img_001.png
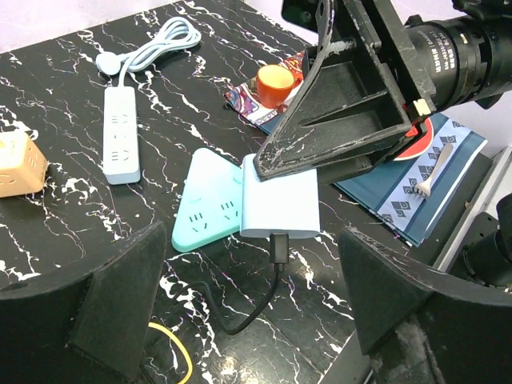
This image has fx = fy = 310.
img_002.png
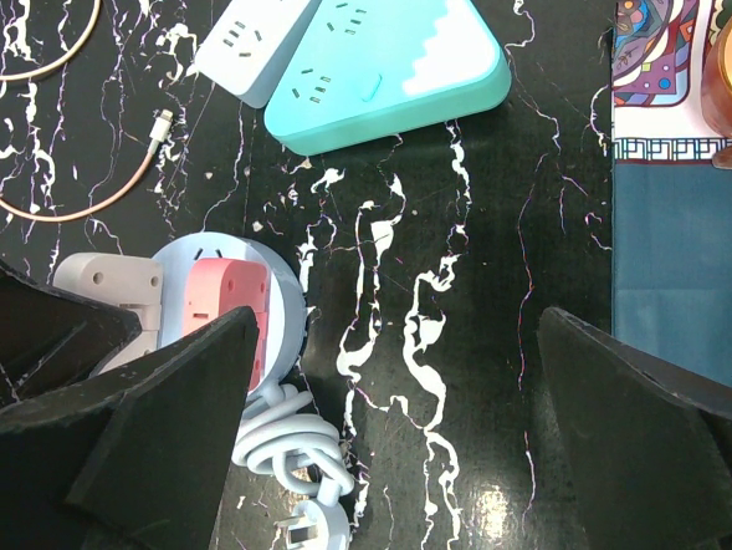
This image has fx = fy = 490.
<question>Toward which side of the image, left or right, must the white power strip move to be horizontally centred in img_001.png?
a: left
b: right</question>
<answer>b</answer>
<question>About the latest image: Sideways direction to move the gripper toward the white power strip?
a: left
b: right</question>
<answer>a</answer>
